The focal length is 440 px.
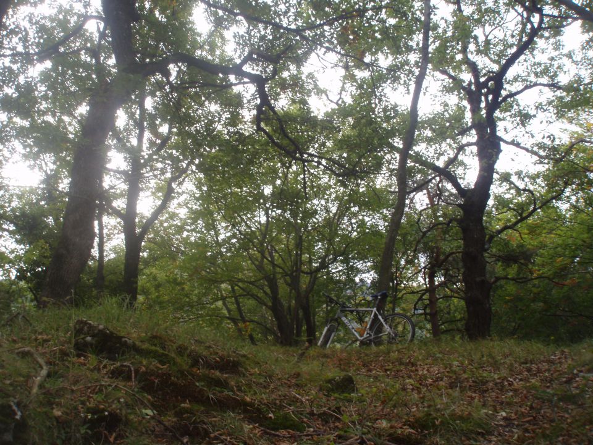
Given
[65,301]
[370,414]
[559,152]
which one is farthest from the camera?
[559,152]

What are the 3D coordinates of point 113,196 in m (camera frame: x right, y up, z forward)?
(-6.97, 1.00, 16.98)

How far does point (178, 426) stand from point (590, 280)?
16.6 meters

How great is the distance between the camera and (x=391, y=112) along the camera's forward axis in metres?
8.80

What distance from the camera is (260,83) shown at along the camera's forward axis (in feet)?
23.9

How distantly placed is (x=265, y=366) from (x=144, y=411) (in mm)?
2170

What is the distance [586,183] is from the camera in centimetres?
1239

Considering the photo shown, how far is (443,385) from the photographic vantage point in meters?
4.97

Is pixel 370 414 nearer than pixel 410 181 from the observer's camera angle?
Yes

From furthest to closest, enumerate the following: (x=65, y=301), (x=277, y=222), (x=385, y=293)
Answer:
1. (x=277, y=222)
2. (x=385, y=293)
3. (x=65, y=301)

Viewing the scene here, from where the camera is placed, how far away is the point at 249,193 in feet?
44.7

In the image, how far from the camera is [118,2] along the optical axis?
7.51 metres

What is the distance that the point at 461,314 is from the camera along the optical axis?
22.5 m

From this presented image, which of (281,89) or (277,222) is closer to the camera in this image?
(281,89)

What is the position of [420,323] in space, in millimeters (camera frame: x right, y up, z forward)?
(6583, -5368, 23641)

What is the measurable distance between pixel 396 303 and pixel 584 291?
8321 millimetres

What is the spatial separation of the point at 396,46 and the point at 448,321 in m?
16.1

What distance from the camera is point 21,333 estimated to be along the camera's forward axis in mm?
3828

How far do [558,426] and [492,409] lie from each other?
0.69 meters

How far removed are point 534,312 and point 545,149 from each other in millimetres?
9589

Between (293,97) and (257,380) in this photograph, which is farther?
(293,97)

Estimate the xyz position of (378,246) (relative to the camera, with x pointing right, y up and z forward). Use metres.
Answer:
(2.88, -0.86, 15.64)

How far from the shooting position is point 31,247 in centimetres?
1548
